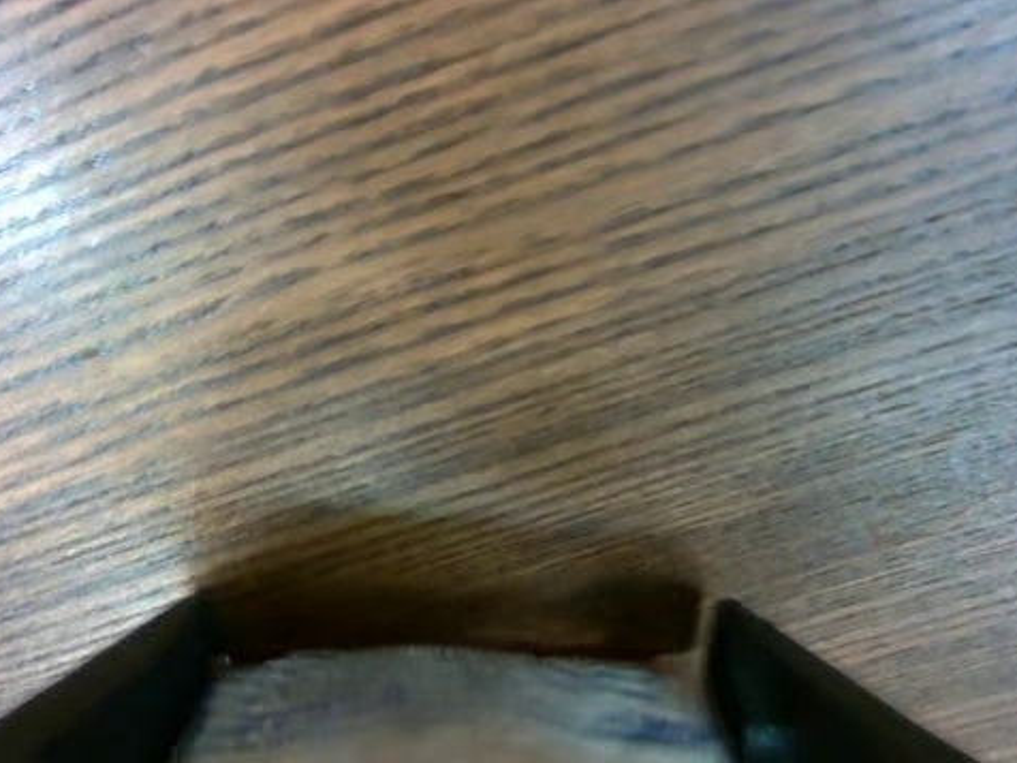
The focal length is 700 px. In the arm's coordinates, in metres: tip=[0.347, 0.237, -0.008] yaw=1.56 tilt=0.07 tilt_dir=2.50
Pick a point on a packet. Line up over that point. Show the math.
Packet: at (458, 710)
Spot straight below the gripper: (460, 630)
Gap right in the image ≈ 0.000 m
Gap up in the image ≈ -0.004 m
Image right, in the arm's axes = (cos(yaw), sin(yaw)) = (cos(1.56), sin(1.56)) = (0.011, 1.000)
Image up, in the arm's axes = (-sin(yaw), cos(yaw)) = (-1.000, 0.011)
Move = gap right × image right + gap up × image up = 0.000 × (0.011, 1.000) + (-0.004) × (-1.000, 0.011) = (0.004, 0.000) m
New position = tip + move = (0.347, 0.237) + (0.004, 0.000) = (0.351, 0.237) m
Distance to move = √(0.004² + 0.000²) = 0.004 m
Lined up already (within 0.02 m)? 0.004 < 0.02, so yes
